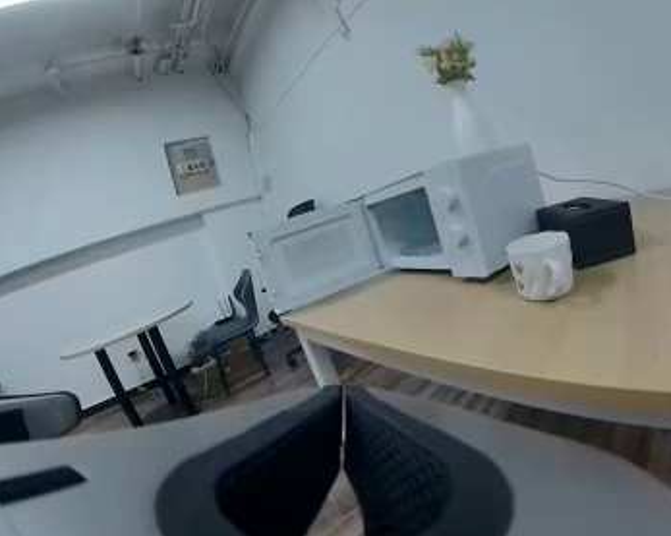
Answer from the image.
Judge whether point x=194, y=148 lies more than 4 m away from the camera. Reply YES or NO.
=> NO
Judge whether point x=289, y=120 lies more than 1.2 m away from the camera. Reply YES or NO.
=> YES
Judge whether point x=294, y=89 lies more than 4 m away from the camera. Reply YES or NO.
=> NO
